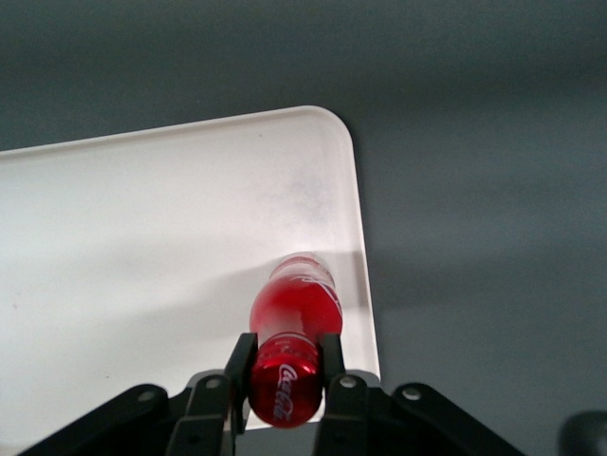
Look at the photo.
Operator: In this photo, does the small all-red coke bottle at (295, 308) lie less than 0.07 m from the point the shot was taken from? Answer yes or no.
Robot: no
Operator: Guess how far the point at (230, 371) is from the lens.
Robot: ~0.120 m
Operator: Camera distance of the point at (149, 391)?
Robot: ~0.105 m
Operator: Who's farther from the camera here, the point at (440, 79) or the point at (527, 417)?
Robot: the point at (527, 417)
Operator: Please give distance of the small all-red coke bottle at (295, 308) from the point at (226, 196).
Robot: ~0.154 m
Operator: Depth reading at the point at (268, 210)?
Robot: ~0.300 m
